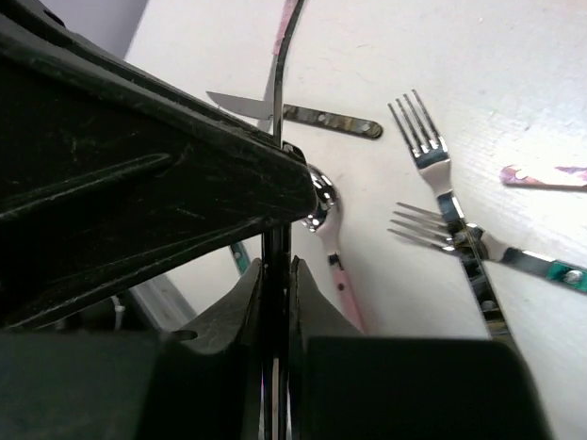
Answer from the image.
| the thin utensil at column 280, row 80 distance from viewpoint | 37 centimetres |
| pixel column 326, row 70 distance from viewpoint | 34 centimetres |
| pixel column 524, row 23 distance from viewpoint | 25 centimetres |
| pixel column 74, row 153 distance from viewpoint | 8 centimetres |
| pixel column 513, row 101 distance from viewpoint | 24 centimetres |
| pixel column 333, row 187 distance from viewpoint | 31 centimetres |
